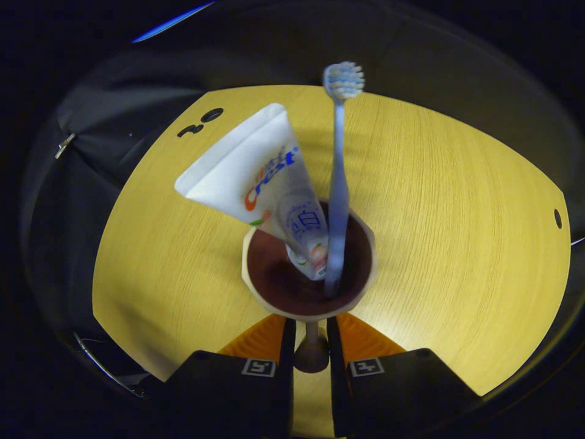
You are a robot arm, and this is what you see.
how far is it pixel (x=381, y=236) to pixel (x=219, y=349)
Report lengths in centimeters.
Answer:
~26.3 centimeters
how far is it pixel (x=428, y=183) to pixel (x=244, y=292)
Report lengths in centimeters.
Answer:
~28.3 centimeters
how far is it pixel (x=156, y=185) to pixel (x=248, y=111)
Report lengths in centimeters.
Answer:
~24.3 centimeters
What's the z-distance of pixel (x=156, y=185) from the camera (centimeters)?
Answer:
~30.9 centimeters
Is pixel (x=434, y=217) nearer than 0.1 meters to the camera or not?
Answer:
No
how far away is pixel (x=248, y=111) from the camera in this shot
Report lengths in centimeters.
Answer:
~32.9 centimeters
